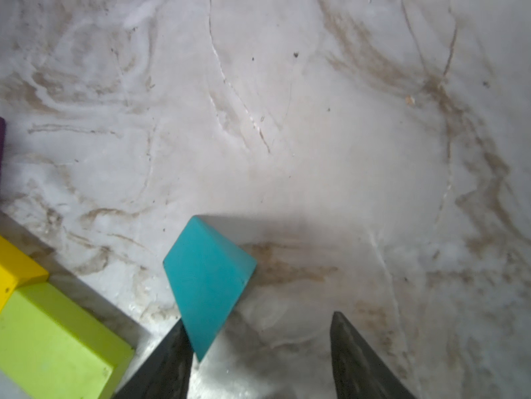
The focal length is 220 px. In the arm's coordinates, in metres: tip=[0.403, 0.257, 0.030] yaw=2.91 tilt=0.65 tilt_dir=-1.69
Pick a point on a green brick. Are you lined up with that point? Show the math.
Green brick: at (58, 352)
Where the gripper would land if it went straight down: (266, 317)
Gap right in the image ≈ -0.090 m
Gap up in the image ≈ -0.012 m
Image right, in the arm's axes = (cos(yaw), sin(yaw)) = (cos(2.91), sin(2.91)) = (-0.973, 0.230)
Image up, in the arm's axes = (-sin(yaw), cos(yaw)) = (-0.230, -0.973)
Move = gap right × image right + gap up × image up = -0.090 × (-0.973, 0.230) + (-0.012) × (-0.230, -0.973) = (0.090, -0.009) m
Target = tip + move = (0.403, 0.257) + (0.090, -0.009) = (0.493, 0.248) m
Length of the move = √(0.090² + (-0.009)²) = 0.090 m
Lined up (within 0.02 m)? 0.090 ≥ 0.02, so no
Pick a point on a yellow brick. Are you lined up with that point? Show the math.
Yellow brick: at (13, 272)
Where the gripper would land if it went straight down: (266, 317)
Gap right in the image ≈ -0.118 m
Gap up in the image ≈ 0.020 m
Image right, in the arm's axes = (cos(yaw), sin(yaw)) = (cos(2.91), sin(2.91)) = (-0.973, 0.230)
Image up, in the arm's axes = (-sin(yaw), cos(yaw)) = (-0.230, -0.973)
Move = gap right × image right + gap up × image up = -0.118 × (-0.973, 0.230) + 0.020 × (-0.230, -0.973) = (0.110, -0.047) m
Target = tip + move = (0.403, 0.257) + (0.110, -0.047) = (0.513, 0.210) m
Length of the move = √(0.110² + (-0.047)²) = 0.120 m
Lined up (within 0.02 m)? 0.120 ≥ 0.02, so no
